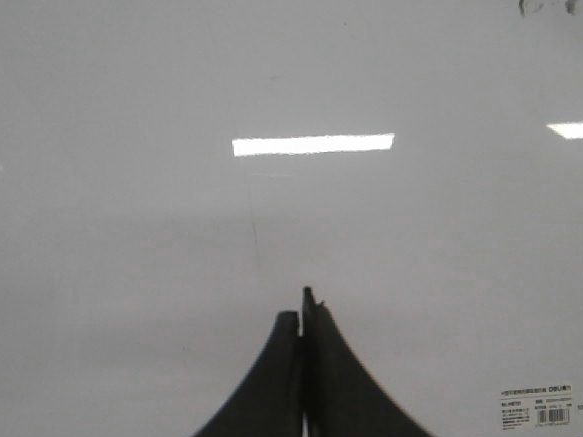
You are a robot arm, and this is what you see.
How far apart, point to point, are the surface at 281,244 and the small printed label seen at 540,405?
=> around 0.203 meters
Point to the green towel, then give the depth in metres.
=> not visible
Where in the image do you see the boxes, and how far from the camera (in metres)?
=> not in view
